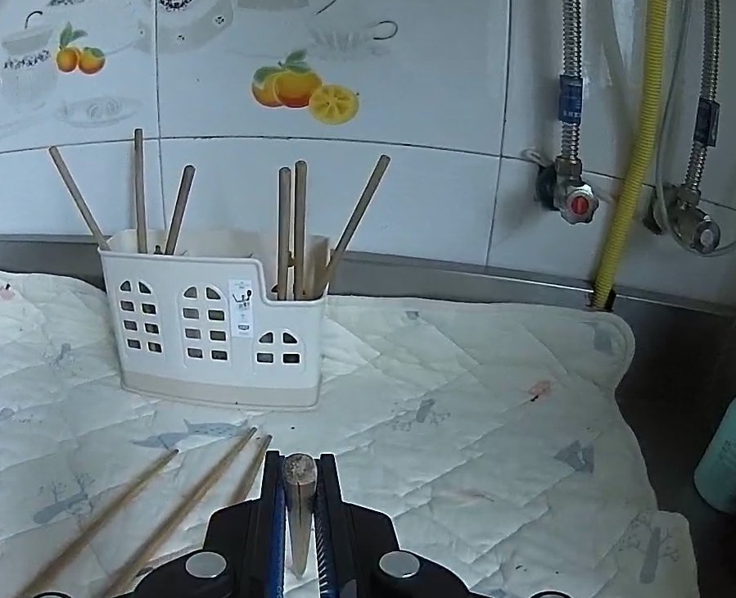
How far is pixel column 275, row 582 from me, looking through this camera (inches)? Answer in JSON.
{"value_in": 2.9}
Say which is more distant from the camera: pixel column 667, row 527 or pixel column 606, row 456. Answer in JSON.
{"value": "pixel column 606, row 456"}
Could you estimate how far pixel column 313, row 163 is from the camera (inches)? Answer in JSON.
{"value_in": 18.3}
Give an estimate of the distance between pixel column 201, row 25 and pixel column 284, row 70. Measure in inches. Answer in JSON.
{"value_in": 3.7}
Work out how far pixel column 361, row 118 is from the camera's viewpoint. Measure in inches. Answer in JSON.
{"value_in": 17.5}
